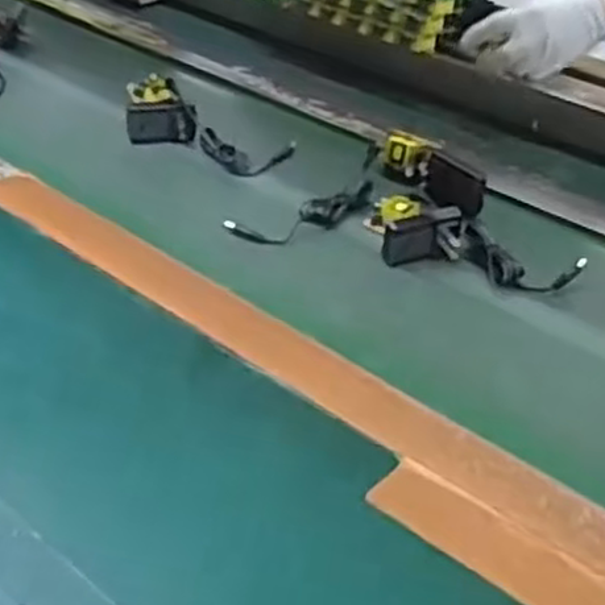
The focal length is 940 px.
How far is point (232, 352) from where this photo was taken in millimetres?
665

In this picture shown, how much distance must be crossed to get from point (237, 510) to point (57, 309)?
0.248m

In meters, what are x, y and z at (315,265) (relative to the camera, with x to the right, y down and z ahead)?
(0.011, -0.031, 0.775)

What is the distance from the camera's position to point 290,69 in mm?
1170

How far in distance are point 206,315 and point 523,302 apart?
0.256m

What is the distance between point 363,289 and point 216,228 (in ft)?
0.484

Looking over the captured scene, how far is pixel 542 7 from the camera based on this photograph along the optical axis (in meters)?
0.945

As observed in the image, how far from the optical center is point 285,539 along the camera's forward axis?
0.538 metres

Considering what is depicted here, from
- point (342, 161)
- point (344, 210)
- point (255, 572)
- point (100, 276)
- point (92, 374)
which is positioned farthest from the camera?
point (342, 161)

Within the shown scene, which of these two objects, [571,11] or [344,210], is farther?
[571,11]

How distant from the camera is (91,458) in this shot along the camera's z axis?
582mm

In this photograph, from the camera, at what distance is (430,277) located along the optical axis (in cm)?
76.8

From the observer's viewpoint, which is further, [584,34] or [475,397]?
[584,34]

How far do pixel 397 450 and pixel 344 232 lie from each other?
0.274 metres

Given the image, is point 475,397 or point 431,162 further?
point 431,162

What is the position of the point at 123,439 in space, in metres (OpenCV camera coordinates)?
(-0.112, 0.086, 0.595)

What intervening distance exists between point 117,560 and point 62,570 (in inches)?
1.14

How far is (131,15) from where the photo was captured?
1.284 m

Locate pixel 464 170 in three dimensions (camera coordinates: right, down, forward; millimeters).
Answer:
(153, -124, 871)

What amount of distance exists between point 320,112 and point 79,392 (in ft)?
1.672

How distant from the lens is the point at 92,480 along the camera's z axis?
56.8 centimetres

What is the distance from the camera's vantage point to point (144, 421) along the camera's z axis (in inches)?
23.98

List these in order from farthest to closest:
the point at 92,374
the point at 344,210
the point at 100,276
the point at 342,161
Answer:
the point at 342,161 > the point at 344,210 > the point at 100,276 > the point at 92,374
